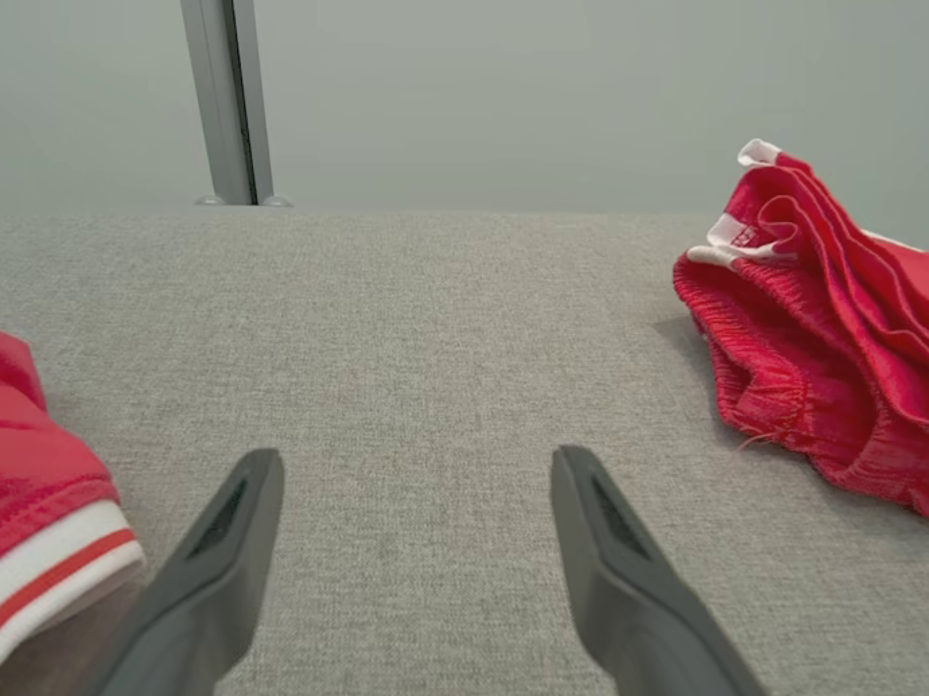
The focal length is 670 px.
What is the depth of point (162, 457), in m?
0.205
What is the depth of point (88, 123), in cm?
67.3
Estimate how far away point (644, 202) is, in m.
0.726
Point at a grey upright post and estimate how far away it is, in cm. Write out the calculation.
Pixel: (216, 32)
Edge pixels: (187, 41), (255, 31)
Size in pixels = √((255 − 187)² + (41 − 31)²) = 69 px
Physical size ≈ 6.6 cm
Depth = focal length × physical size ÷ size in pixels = 670 × 6.6 ÷ 69 = 64.1 cm
